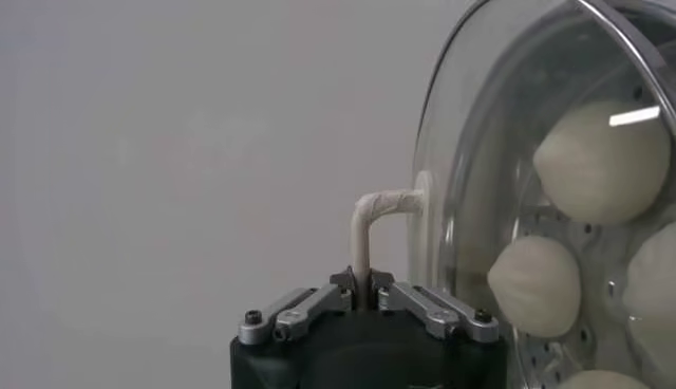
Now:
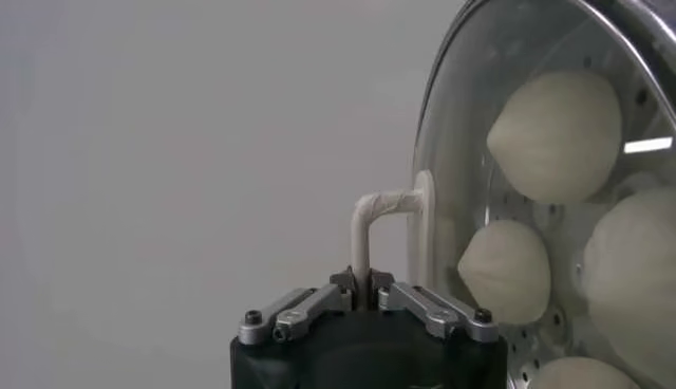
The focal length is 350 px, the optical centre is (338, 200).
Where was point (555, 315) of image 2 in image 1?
[582, 331]
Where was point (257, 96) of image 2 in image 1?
[293, 96]
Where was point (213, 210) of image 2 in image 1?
[241, 202]
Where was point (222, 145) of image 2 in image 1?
[255, 139]
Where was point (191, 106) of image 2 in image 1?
[230, 99]
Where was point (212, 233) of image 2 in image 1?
[238, 223]
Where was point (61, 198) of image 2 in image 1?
[99, 176]
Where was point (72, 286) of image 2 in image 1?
[100, 262]
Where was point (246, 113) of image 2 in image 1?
[281, 111]
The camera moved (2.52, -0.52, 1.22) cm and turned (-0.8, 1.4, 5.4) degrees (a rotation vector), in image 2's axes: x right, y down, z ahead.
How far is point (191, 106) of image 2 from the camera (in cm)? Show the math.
Match in image 1: (230, 99)
Lens distortion: small
With the camera's turn undone = (230, 99) rotated by (0.8, -1.4, -5.4) degrees = (211, 104)
Shift in x = 211 - 191 = 20 px
Pixels from centre = 211 - 338 = -127 px
Depth = (focal length * move right - pixels from centre * move ahead) / shift = (350 * 2.52 - (-127) * 1.22) / 20 = (882 - (-154.94)) / 20 = 1036.94 / 20 = 51.8 cm
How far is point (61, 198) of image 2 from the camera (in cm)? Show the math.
Match in image 1: (99, 176)
Lens distortion: small
With the camera's turn undone = (99, 176) rotated by (0.8, -1.4, -5.4) degrees = (85, 194)
Shift in x = 85 - 61 = 24 px
Pixels from centre = 85 - 338 = -253 px
Depth = (focal length * move right - pixels from centre * move ahead) / shift = (350 * 2.52 - (-253) * 1.22) / 24 = (882 - (-308.66)) / 24 = 1190.66 / 24 = 49.6 cm
